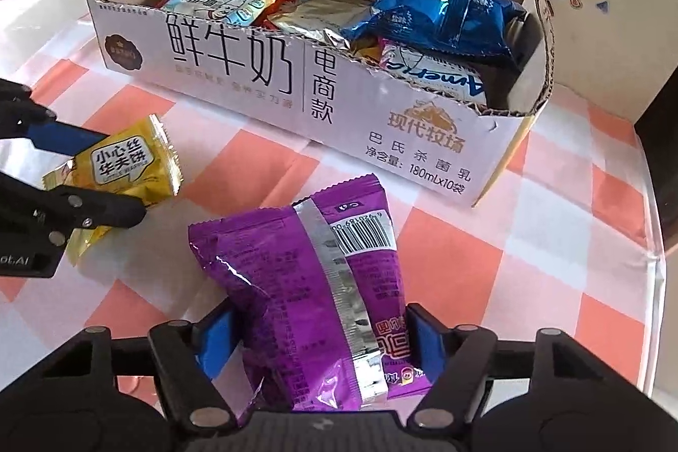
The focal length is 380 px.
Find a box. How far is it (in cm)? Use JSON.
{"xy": [282, 75], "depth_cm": 17.7}
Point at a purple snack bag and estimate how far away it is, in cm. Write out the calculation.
Pixel: (303, 258)
Edge pixels: (242, 327), (402, 281)
Span in the image = √((402 − 242)² + (327 − 281)²) = 166 px
Real span ≈ 5.6 cm
Depth = focal length × real span / span in the image = 380 × 5.6 / 166 = 12.8 cm
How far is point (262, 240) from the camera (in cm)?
13.7
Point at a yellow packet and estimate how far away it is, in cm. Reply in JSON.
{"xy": [124, 164], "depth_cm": 18.6}
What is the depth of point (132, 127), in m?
0.200
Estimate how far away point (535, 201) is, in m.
0.202
